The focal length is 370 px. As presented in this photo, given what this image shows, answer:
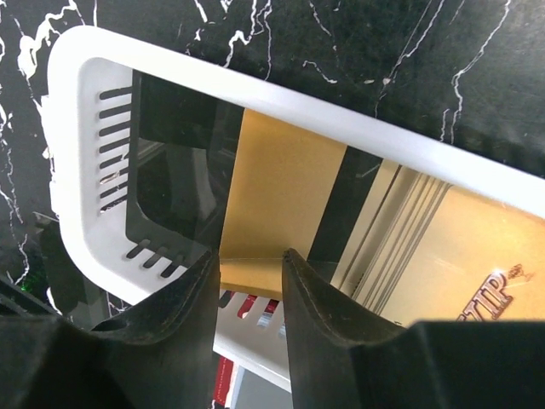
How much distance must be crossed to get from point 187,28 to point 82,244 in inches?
3.88

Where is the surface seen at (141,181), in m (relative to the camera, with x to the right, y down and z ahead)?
(-0.058, -0.010, 0.161)

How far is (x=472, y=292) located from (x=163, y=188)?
12.2 centimetres

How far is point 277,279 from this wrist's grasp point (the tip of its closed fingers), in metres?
0.02

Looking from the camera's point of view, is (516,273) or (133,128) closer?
(516,273)

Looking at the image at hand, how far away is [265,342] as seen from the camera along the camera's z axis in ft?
0.49

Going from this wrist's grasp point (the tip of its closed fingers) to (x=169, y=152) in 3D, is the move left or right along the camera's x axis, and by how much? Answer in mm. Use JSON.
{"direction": "left", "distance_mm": 33}

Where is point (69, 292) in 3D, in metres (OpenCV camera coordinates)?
(-0.142, 0.062, 0.249)

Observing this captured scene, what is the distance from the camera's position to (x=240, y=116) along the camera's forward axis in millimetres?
129

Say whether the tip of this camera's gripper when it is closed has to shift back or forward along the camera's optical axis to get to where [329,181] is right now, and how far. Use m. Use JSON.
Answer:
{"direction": "back", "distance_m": 0.021}

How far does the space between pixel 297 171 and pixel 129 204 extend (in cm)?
8.3

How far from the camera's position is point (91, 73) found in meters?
0.12

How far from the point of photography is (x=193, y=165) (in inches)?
5.83

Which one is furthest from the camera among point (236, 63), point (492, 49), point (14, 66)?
point (14, 66)

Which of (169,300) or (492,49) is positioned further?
(492,49)

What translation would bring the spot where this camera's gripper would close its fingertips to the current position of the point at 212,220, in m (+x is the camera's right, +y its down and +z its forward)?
(-0.016, -0.014, 0.004)

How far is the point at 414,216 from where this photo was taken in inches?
4.47

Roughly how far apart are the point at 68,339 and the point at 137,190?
0.452 ft

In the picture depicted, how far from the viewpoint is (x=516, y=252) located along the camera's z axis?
0.11m

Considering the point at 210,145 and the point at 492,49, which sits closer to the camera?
the point at 492,49

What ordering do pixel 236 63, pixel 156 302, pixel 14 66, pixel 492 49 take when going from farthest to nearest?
pixel 14 66
pixel 236 63
pixel 492 49
pixel 156 302

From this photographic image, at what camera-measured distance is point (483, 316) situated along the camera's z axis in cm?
12.0

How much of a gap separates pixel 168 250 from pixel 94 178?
0.156 feet

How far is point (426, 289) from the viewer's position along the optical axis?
12.2 cm

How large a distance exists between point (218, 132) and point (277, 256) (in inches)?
2.11

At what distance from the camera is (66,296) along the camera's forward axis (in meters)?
0.25

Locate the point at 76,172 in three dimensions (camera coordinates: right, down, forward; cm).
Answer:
(-7.5, -1.2, 13.7)
